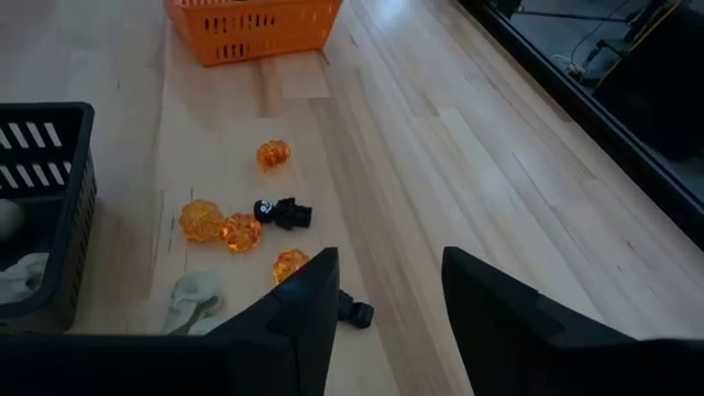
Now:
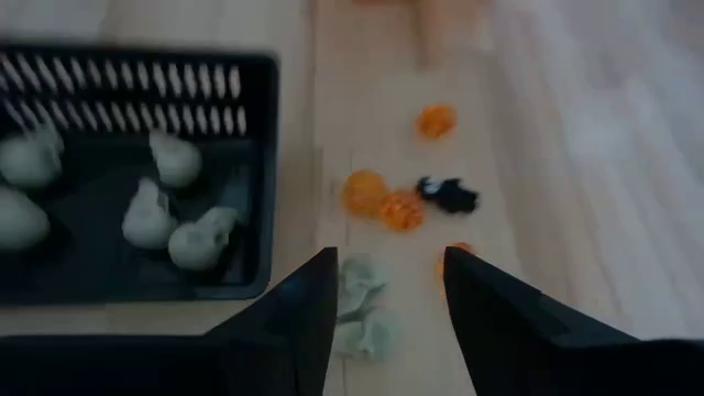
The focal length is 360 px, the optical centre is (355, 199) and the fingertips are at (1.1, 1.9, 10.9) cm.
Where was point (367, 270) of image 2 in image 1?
[194, 285]
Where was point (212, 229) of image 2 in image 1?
[25, 275]
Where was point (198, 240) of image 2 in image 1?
[4, 286]
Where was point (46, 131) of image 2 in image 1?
out of view
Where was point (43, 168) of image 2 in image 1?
out of view
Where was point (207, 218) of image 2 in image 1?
[18, 265]
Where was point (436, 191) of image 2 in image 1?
[269, 210]
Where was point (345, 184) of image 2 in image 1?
[180, 215]
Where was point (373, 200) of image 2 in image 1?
[206, 226]
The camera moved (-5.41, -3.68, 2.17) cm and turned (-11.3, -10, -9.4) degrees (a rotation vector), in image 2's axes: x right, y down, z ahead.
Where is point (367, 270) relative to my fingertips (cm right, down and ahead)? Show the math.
In image 1: (194, 285)
Lens distortion: small
Without the rotation = (194, 285) rotated by (11.3, 10, 9.4) degrees = (262, 190)
Disparity in x = 262 - 367 = -105 px
Pixels from centre = 262 - 355 = -93 px
Depth = (focal length * move right - pixels from centre * move ahead) / disparity = (360 * (-5.41) - (-93) * 2.17) / (-105) = (-1947.6 - (-201.81)) / (-105) = -1745.79 / (-105) = 16.6 cm
Right of the camera = (x - centre x) * depth / focal length = (367 - 355) * 16.6 / 360 = 0.6 cm
Down from the camera = (y - centre y) * depth / focal length = (270 - 199) * 16.6 / 360 = 3.3 cm
Offset = (right, down, depth) - fingertips = (0.6, 3.3, 16.6) - (1.1, 1.9, 10.9) = (-0.5, 1.4, 5.7) cm
Between the fingers? no
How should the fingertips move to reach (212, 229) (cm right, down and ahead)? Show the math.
In image 1: (25, 275)
Lens distortion: small
Without the rotation = (25, 275) rotated by (11.3, 10, 9.4) degrees = (126, 155)
Disparity in x = 126 - 212 = -86 px
Pixels from centre = 126 - 355 = -229 px
Depth = (focal length * move right - pixels from centre * move ahead) / disparity = (360 * (-5.41) - (-229) * 2.17) / (-86) = (-1947.6 - (-496.93)) / (-86) = -1450.67 / (-86) = 16.9 cm
Right of the camera = (x - centre x) * depth / focal length = (212 - 355) * 16.9 / 360 = -6.7 cm
Down from the camera = (y - centre y) * depth / focal length = (229 - 199) * 16.9 / 360 = 1.4 cm
Offset = (right, down, depth) - fingertips = (-6.7, 1.4, 16.9) - (1.1, 1.9, 10.9) = (-7.8, -0.5, 6.0) cm
Between the fingers? no
